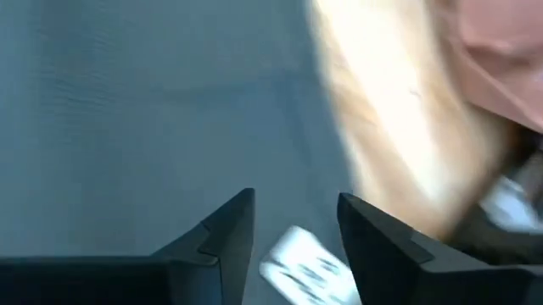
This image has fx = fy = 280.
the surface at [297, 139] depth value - 19.0 cm
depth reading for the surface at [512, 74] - 24.6 cm
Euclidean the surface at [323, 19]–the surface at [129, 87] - 15.6 cm
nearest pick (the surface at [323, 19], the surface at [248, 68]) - the surface at [248, 68]
